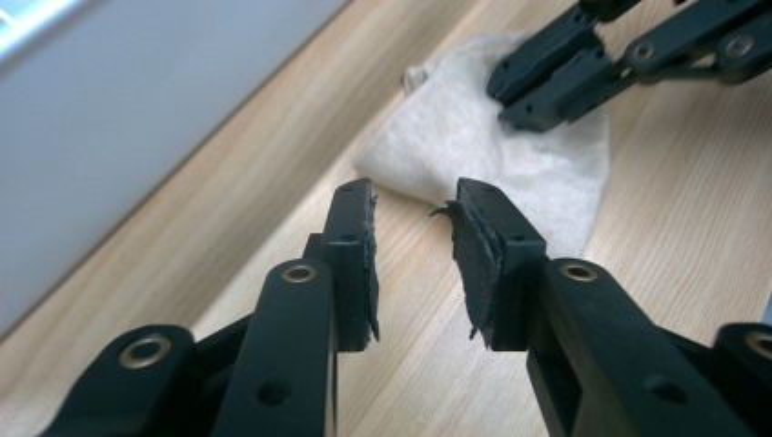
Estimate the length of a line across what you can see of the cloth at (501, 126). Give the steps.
Real size: about 7.5 cm
Opposite edges: (413, 91), (609, 170)
Size in pixels = sqrt((609 - 413)^2 + (170 - 91)^2) = 211 px
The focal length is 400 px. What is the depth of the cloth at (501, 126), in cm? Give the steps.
Depth = focal length * real size / size in pixels = 400 * 7.5 / 211 = 14.2 cm
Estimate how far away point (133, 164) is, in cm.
12.8
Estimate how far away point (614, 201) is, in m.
0.167
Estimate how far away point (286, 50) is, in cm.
16.3
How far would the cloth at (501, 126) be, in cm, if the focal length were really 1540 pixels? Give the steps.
Depth = focal length * real size / size in pixels = 1540 * 7.5 / 211 = 54.7 cm
